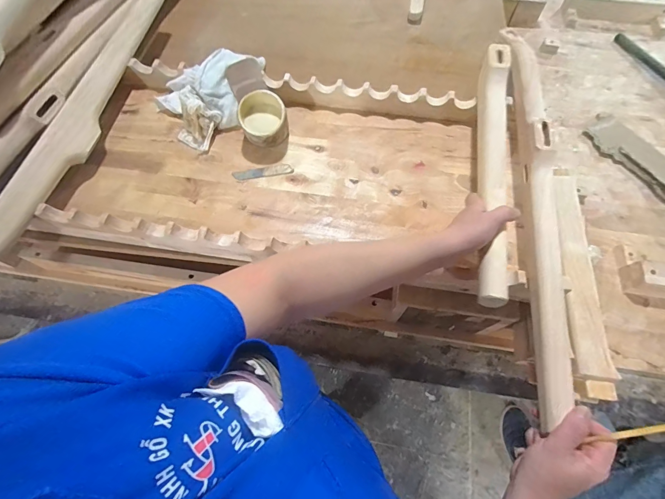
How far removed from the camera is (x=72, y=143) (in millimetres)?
564

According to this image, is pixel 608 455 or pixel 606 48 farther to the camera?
pixel 606 48

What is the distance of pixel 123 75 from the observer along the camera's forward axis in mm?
652

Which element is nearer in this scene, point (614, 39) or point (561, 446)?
point (561, 446)

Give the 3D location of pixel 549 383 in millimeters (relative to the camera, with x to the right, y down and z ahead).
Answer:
(246, 152, 384)

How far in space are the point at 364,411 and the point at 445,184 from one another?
1.034m

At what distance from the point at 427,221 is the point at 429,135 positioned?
175mm

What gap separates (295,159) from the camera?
0.605 meters

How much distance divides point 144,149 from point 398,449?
4.114 feet

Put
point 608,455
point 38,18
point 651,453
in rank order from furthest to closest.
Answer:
point 651,453
point 38,18
point 608,455

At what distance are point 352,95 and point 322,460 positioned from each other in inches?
22.55

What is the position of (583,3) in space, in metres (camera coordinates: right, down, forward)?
(0.703, -0.689, 0.950)

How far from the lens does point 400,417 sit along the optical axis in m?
1.280

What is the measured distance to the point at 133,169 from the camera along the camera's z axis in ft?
2.005

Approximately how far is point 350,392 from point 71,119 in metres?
1.213

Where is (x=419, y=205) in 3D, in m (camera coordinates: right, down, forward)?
(0.144, -0.072, 0.562)

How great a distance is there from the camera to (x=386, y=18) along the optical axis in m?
0.783

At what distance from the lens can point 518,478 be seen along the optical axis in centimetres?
36.2

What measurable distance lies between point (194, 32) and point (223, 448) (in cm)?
86.9

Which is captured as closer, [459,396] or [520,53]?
[520,53]

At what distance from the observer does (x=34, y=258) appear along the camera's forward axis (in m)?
0.661

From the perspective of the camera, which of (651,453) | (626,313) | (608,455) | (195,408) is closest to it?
(195,408)

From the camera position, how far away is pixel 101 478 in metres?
0.155
